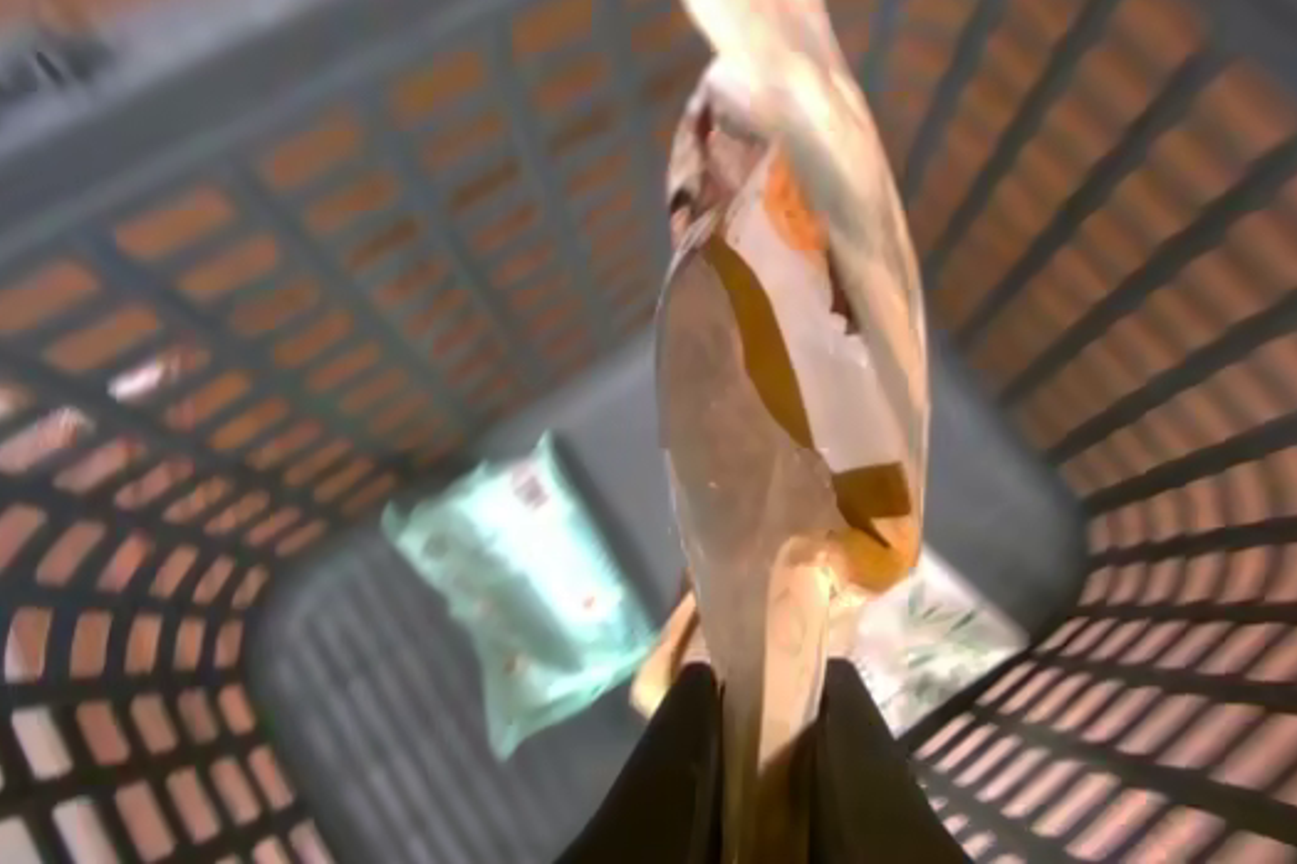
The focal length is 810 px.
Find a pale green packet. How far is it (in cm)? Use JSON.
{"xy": [498, 540], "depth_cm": 35.5}
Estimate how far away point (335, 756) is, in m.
0.349
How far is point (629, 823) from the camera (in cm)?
6.0
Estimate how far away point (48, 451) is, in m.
0.227
